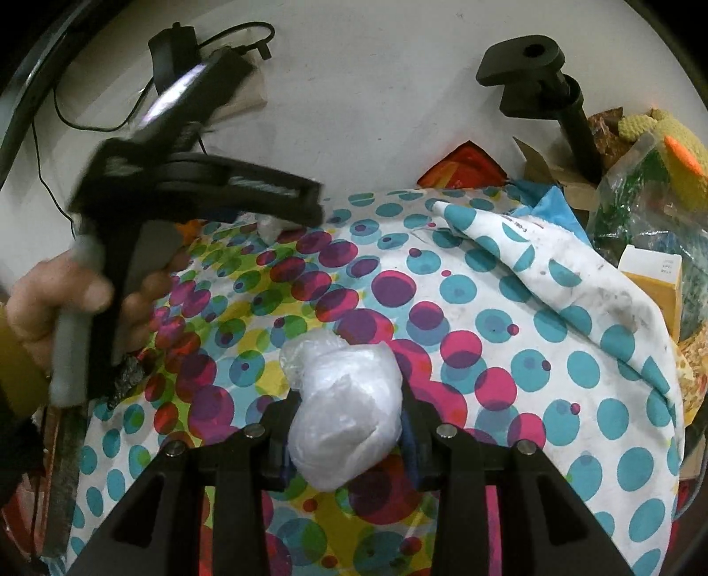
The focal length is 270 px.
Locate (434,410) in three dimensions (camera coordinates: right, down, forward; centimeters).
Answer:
(3.0, 3.7, 8.8)

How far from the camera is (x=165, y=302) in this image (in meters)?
0.212

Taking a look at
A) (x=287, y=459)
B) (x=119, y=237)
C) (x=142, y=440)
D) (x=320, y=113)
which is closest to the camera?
(x=287, y=459)

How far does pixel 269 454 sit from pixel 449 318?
0.390 ft

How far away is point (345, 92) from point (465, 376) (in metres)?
0.243

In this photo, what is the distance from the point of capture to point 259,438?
0.241 feet

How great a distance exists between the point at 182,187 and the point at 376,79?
0.646ft

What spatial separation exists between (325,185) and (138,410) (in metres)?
0.266

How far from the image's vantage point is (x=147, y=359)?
17.0 centimetres

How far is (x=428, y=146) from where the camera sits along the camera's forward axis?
0.226m

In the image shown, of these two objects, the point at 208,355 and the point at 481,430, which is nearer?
the point at 481,430

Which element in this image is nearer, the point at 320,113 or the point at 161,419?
the point at 161,419

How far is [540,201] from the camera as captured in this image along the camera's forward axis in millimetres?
178

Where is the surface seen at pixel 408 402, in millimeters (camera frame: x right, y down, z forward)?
(21, 34, 90)

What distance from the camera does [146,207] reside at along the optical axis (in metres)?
0.086

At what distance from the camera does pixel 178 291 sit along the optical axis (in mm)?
218

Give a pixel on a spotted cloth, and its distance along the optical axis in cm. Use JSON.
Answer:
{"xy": [443, 310], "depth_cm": 15.3}

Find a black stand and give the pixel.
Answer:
(544,89)

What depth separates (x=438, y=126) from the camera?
20.7 centimetres
